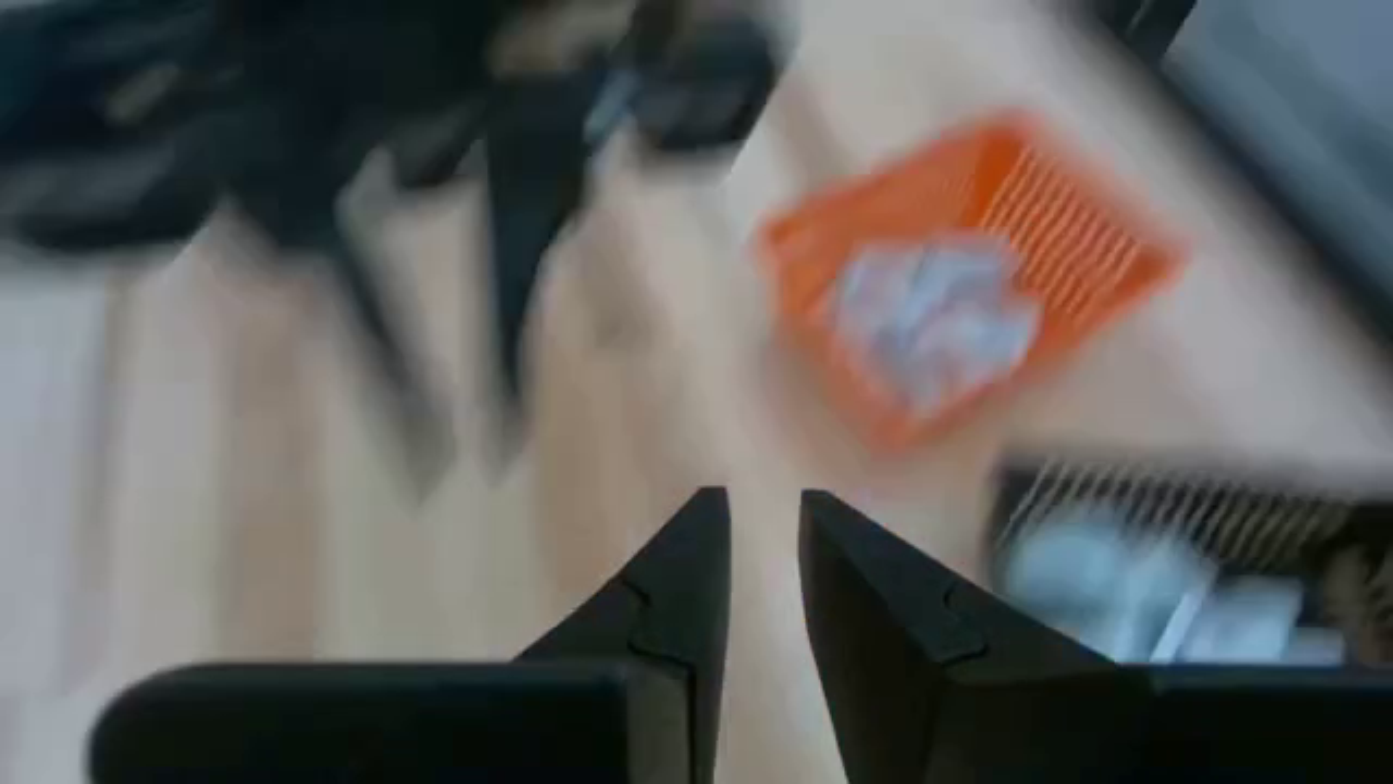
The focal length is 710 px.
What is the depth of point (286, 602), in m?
0.285
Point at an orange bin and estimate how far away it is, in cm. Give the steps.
Location: (993, 184)
Edge pixels: (806, 355), (1097, 180)
Size in the image = √((1097 - 806)² + (355 - 180)²) = 340 px
True size ≈ 15.0 cm
Depth = focal length · true size / size in the image = 710 · 15.0 / 340 = 31.3 cm
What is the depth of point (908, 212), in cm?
34.7
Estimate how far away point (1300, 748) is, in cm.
3.6
